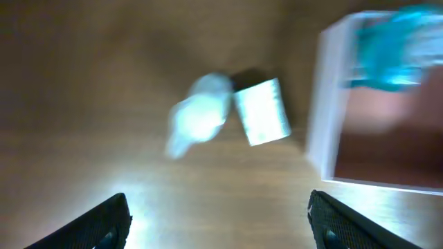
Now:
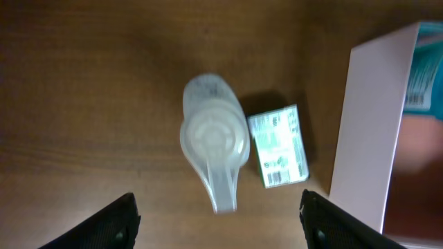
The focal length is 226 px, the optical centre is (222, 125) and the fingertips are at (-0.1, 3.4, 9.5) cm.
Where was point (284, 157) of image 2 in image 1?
[267, 121]
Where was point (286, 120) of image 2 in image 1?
[268, 90]
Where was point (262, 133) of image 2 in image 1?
[247, 104]
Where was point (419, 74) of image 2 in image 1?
[366, 53]
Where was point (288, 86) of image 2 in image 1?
[271, 63]
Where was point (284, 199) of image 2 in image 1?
[268, 155]
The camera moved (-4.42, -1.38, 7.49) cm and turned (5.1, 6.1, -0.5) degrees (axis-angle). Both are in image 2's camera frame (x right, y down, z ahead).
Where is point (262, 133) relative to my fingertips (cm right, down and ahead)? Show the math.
In image 1: (247, 104)
Lens distortion: small
Corrected for the turn = (247, 104) rotated by (-5.1, -6.1, 0.5) degrees = (223, 124)
Disparity in x = 223 - 262 = -39 px
Pixels from centre = 223 - 222 = 1 px
Depth = (focal length × move right - pixels from centre × move ahead) / disparity = (226 × (-4.42) - 1 × 7.49) / (-39) = (-998.92 - 7.49) / (-39) = -1006.41 / (-39) = 25.8 cm
Right of the camera = (x - centre x) × depth / focal length = (262 - 222) × 25.8 / 226 = 4.6 cm
Down from the camera = (y - centre y) × depth / focal length = (133 - 125) × 25.8 / 226 = 0.9 cm
From the fingertips = (right, down, depth) - fingertips = (4.6, 0.9, 25.8) - (-0.1, 3.4, 9.5) = (4.7, -2.5, 16.3) cm
Between the fingers? no
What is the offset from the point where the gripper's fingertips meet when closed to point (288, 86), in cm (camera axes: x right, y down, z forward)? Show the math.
In image 1: (271, 63)
Lens distortion: small
Corrected for the turn = (271, 63) rotated by (-5.1, -6.1, 0.5) degrees = (246, 85)
Disparity in x = 246 - 288 = -42 px
Pixels from centre = 246 - 222 = 24 px
Depth = (focal length × move right - pixels from centre × move ahead) / disparity = (226 × (-4.42) - 24 × 7.49) / (-42) = (-998.92 - 179.76) / (-42) = -1178.68 / (-42) = 28.1 cm
Right of the camera = (x - centre x) × depth / focal length = (288 - 222) × 28.1 / 226 = 8.2 cm
Down from the camera = (y - centre y) × depth / focal length = (86 - 125) × 28.1 / 226 = -4.8 cm
From the fingertips = (right, down, depth) - fingertips = (8.2, -4.8, 28.1) - (-0.1, 3.4, 9.5) = (8.3, -8.2, 18.6) cm
Between the fingers? no
